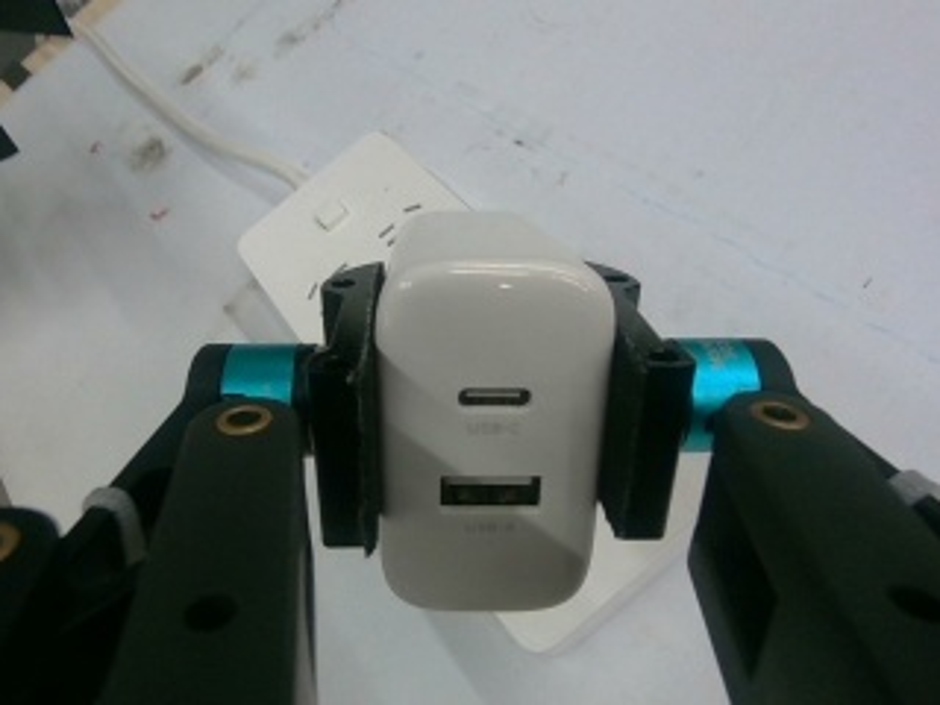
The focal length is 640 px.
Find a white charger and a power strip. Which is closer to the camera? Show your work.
White charger: at (494, 318), depth ≈ 8.6 cm
Power strip: at (324, 233), depth ≈ 27.5 cm
Depths: 8.6 < 27.5
Closer: white charger
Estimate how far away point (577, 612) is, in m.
0.181
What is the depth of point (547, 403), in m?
0.089
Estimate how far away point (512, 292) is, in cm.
8.4
